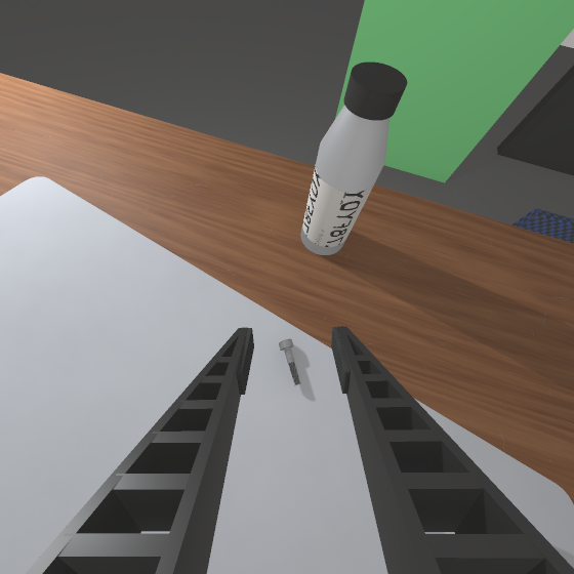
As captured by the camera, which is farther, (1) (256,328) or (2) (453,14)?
(2) (453,14)

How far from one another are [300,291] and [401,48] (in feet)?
5.053

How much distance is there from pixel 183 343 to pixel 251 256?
9.9cm

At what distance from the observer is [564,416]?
194 millimetres

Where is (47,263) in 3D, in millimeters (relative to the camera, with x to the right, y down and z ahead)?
(-213, -21, 211)

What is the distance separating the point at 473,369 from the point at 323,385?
132 millimetres

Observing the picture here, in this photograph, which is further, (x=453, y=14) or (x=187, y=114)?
(x=187, y=114)

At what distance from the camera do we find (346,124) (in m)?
0.138

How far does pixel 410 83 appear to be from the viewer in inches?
48.09

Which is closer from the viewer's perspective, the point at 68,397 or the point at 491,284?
the point at 68,397

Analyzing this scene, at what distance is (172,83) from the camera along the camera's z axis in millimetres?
1837

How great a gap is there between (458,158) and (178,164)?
177.6cm

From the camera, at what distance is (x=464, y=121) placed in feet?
4.217

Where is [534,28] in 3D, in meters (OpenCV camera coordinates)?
(0.997, -1.042, 0.958)

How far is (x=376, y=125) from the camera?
5.30 inches

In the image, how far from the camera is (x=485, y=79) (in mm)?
1125

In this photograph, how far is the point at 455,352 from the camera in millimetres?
209
